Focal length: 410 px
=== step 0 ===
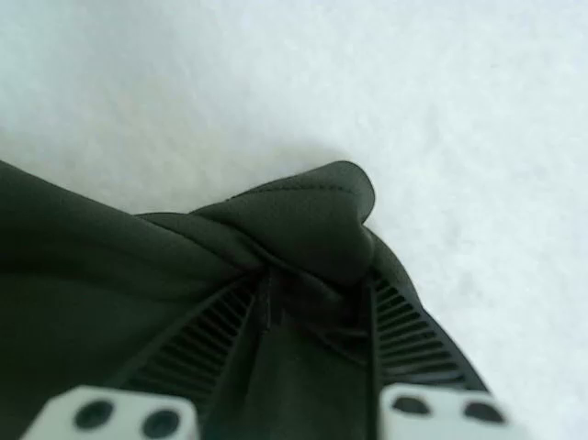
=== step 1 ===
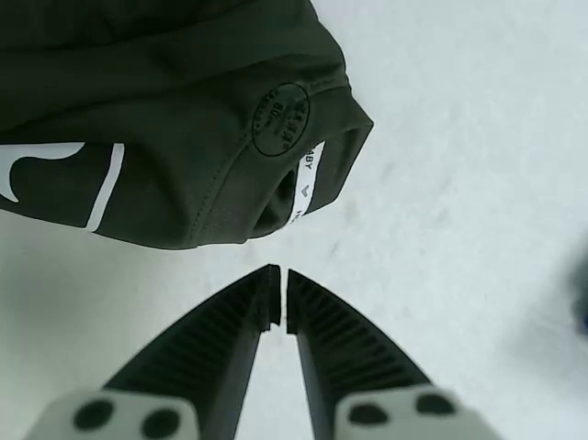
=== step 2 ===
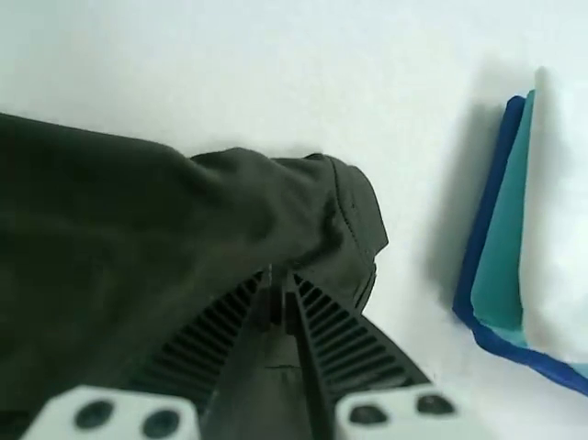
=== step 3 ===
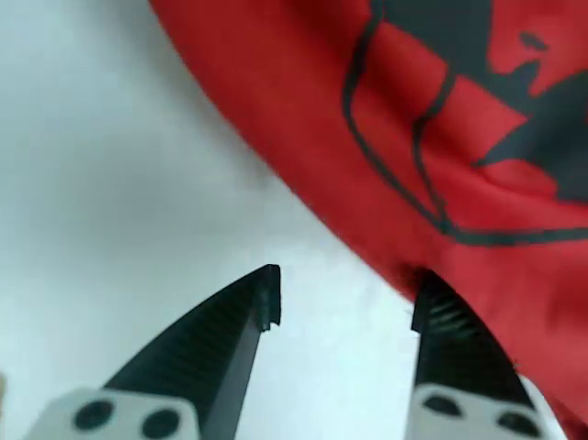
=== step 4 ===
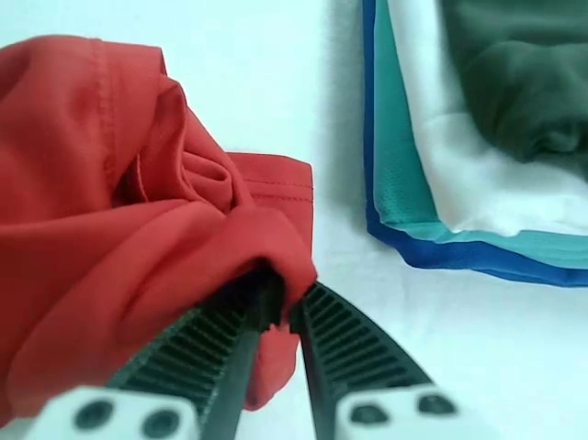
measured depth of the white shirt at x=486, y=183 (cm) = 11.8
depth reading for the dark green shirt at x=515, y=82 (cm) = 11.0
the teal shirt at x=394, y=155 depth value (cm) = 14.6
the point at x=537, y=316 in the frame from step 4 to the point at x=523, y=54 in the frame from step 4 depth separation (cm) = 6.4
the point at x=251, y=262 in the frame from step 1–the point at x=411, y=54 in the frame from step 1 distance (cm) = 12.1
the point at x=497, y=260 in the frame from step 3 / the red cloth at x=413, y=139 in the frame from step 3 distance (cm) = 5.7
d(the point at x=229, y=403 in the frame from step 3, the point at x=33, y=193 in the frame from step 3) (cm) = 10.3
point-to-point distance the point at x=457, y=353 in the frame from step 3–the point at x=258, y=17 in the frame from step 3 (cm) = 10.4
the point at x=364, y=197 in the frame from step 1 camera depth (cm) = 19.7
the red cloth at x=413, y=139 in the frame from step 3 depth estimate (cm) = 14.0
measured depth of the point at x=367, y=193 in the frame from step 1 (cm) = 19.7
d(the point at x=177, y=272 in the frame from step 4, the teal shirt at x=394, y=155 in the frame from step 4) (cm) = 8.3
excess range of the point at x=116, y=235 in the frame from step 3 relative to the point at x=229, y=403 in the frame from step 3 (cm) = 5.6
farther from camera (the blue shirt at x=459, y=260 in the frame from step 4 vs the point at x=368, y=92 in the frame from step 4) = point at x=368, y=92 in the frame from step 4
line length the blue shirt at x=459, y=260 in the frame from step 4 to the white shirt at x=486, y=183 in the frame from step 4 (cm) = 4.3
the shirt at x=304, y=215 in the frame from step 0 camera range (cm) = 11.3
